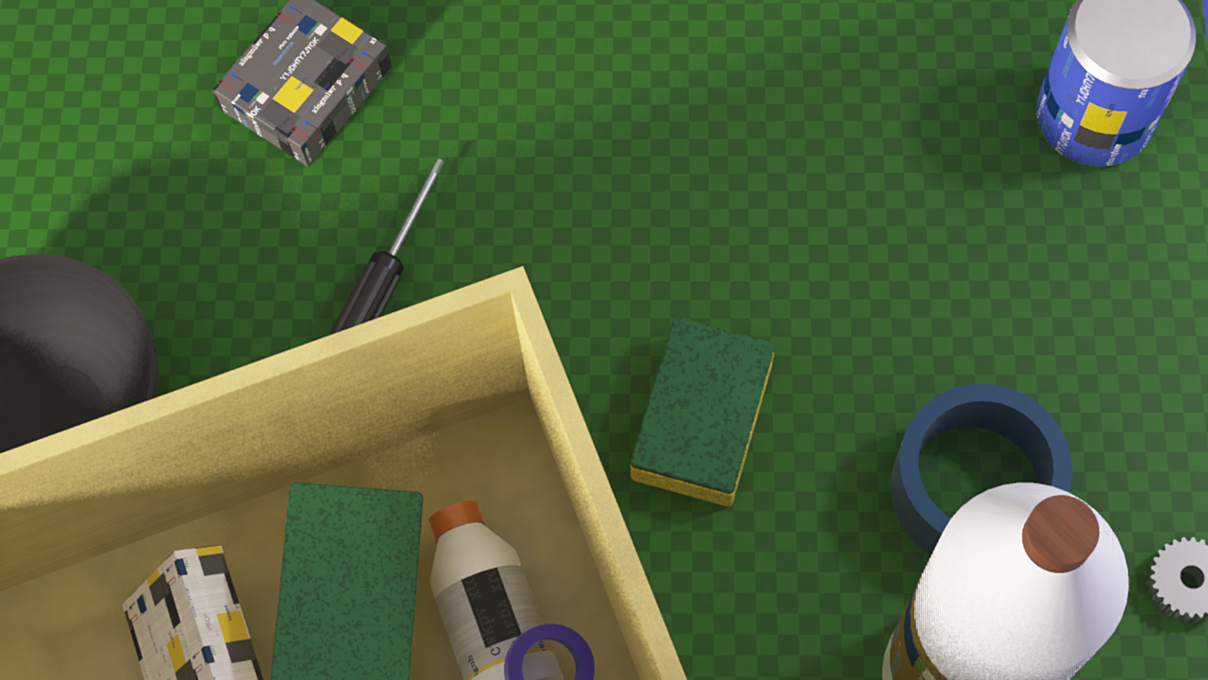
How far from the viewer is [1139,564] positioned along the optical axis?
113.8cm

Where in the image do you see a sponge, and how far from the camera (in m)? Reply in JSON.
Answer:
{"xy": [702, 411], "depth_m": 1.145}

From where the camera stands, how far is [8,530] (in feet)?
3.51

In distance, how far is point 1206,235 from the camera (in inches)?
47.65

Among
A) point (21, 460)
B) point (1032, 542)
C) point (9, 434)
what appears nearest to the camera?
point (1032, 542)

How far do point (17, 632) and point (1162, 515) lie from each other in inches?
26.30

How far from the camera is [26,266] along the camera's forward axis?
116.3cm

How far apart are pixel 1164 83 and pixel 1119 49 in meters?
0.03

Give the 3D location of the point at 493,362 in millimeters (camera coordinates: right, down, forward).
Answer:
(-62, 12, 1108)

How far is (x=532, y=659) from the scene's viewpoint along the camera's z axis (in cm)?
107.7

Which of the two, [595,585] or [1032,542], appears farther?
[595,585]

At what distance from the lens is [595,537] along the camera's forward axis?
1066 mm

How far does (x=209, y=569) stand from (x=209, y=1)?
40.6 cm

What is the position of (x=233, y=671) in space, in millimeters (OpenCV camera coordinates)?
(-199, 178, 1061)

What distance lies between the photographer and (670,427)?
3.746 ft

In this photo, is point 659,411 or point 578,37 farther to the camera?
point 578,37

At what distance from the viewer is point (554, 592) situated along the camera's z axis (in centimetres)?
113.9

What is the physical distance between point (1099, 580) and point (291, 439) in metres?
0.46
